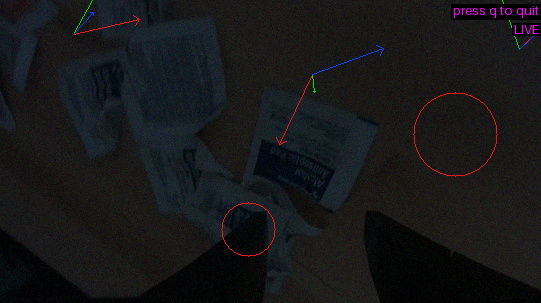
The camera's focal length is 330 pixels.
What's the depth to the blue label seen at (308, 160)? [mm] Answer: Somewhere near 144 millimeters.
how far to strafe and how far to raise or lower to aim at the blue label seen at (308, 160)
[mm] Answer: Slide 3 millimeters left and 11 millimeters up.
